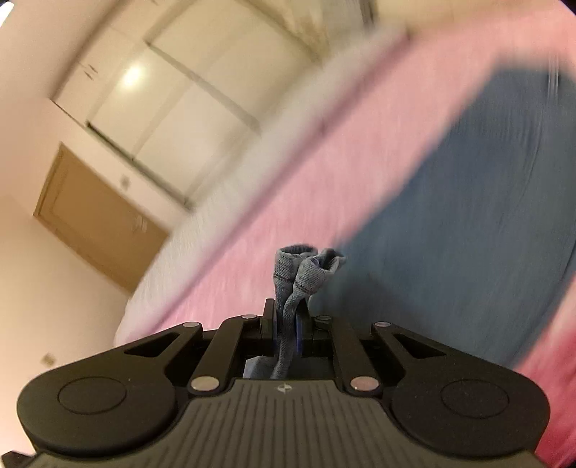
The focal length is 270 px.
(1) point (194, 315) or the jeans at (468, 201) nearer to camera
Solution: The jeans at (468, 201) is closest.
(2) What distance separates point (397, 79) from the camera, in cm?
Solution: It's roughly 59.6 cm from the lens.
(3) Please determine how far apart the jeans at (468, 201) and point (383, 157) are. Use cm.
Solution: Approximately 26.4 cm.
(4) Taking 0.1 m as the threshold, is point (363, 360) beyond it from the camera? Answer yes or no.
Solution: No
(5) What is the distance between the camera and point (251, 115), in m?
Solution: 1.921 m, roughly.
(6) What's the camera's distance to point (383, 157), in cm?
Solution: Depth: 43.4 cm.
